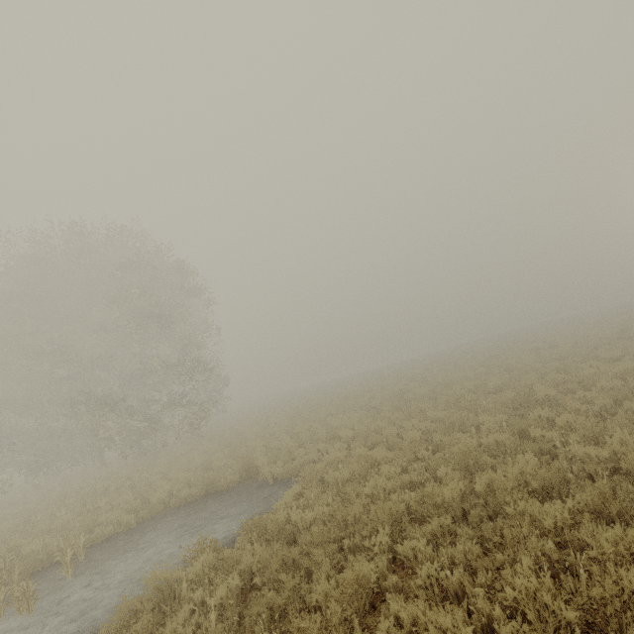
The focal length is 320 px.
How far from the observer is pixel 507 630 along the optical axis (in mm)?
3059

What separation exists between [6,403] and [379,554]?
83.1 feet

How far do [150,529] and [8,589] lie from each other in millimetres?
3095

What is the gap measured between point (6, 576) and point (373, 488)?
8978mm

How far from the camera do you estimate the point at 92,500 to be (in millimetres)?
13102

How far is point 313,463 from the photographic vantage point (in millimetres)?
11336

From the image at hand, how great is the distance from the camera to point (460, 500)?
229 inches

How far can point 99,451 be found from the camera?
72.6 ft

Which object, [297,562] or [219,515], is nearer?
[297,562]

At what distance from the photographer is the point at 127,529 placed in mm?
10164

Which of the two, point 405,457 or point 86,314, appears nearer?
point 405,457

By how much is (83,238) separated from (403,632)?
2588 cm

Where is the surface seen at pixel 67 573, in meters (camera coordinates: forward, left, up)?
(7.85, 6.17, -6.34)

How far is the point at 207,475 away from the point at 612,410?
1280cm

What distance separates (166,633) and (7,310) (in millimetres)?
22595

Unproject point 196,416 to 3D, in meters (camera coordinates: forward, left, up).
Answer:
(22.05, 8.37, -6.92)

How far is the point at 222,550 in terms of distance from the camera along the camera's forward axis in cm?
657

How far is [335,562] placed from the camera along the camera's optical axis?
521 centimetres

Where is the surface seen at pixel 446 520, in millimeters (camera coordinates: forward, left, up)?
(5180, -2112, -3326)

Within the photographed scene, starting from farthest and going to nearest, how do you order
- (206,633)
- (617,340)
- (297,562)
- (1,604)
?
(617,340) → (1,604) → (297,562) → (206,633)

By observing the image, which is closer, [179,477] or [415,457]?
[415,457]

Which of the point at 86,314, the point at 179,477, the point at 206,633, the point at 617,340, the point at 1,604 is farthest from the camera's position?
the point at 86,314

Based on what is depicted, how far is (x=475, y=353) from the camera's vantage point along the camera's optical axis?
102ft
